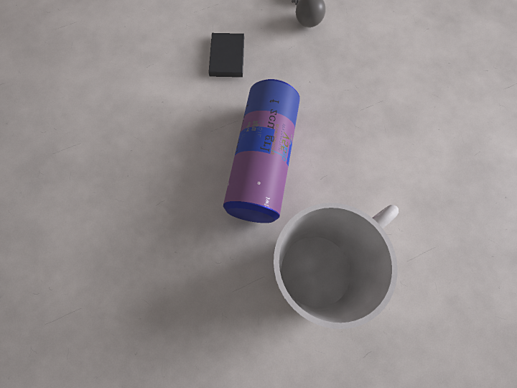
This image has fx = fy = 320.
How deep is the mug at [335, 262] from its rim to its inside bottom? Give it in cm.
7.8 centimeters
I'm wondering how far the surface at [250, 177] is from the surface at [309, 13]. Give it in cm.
22.2 centimeters
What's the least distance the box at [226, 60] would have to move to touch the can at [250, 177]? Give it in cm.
4.0 centimeters
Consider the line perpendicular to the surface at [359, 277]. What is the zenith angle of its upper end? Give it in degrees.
83°
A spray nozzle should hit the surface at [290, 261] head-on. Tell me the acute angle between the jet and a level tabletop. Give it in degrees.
90°
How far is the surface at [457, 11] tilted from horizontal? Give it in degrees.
0°
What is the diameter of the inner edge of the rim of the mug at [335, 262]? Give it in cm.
8.0 centimeters
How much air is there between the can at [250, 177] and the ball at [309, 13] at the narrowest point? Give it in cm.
11.0 centimeters
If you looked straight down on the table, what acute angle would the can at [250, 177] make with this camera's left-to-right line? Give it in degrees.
79°
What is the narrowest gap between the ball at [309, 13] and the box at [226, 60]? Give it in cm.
6.6 centimeters
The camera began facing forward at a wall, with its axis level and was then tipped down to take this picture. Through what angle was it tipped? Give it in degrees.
72°
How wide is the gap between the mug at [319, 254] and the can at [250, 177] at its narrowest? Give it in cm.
1.8 centimeters
